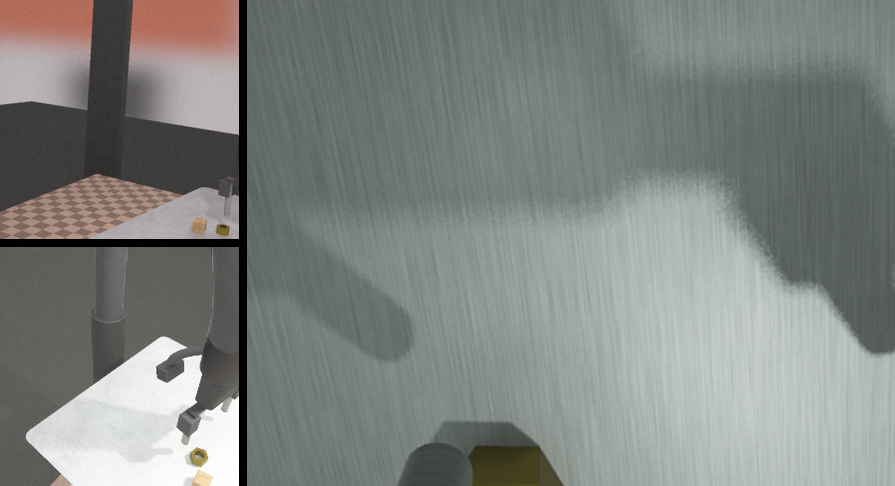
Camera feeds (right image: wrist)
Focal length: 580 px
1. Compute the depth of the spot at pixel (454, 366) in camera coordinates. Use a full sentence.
The spot at pixel (454, 366) appears at a camera distance of 127 mm.
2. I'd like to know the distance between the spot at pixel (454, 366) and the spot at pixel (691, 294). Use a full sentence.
The vector from the spot at pixel (454, 366) to the spot at pixel (691, 294) has a length of 55 mm.
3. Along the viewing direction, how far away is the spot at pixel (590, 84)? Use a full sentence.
The camera sees the spot at pixel (590, 84) at a depth of 114 mm.
